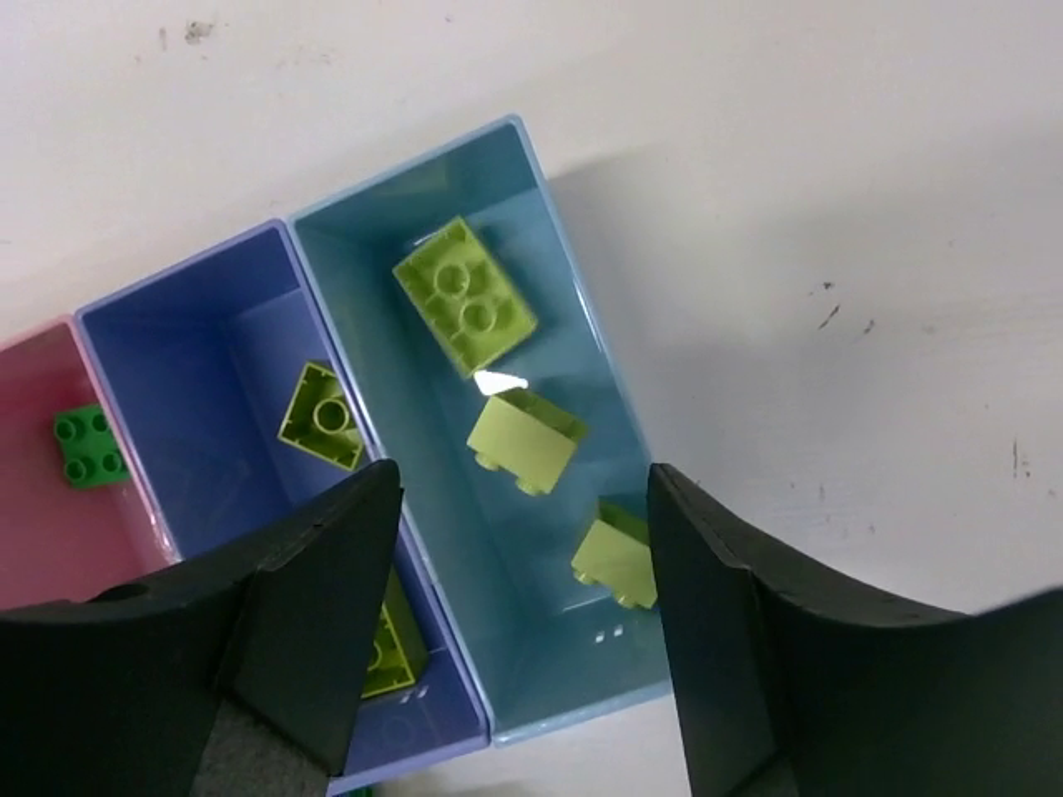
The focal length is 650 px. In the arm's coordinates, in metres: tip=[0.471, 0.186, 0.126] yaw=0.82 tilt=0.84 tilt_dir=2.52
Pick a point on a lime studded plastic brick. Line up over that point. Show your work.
Lime studded plastic brick: pixel (397, 640)
Going straight down, the gripper lands at: (560, 442)
Gap right in the picture ≈ -0.063 m
Gap up in the picture ≈ -0.076 m
Picture right, in the arm's axes = (cos(yaw), sin(yaw)) = (cos(0.82), sin(0.82)) = (0.682, 0.731)
Picture up, in the arm's axes = (-sin(yaw), cos(yaw)) = (-0.731, 0.682)
Move = gap right × picture right + gap up × picture up = -0.063 × (0.682, 0.731) + (-0.076) × (-0.731, 0.682) = (0.013, -0.098) m
Goal = tip + move = (0.471, 0.186) + (0.013, -0.098) = (0.484, 0.088) m
Distance to move = √(0.013² + (-0.098)²) = 0.099 m
Lined up already (within 0.02 m)? 0.099 ≥ 0.02, so no
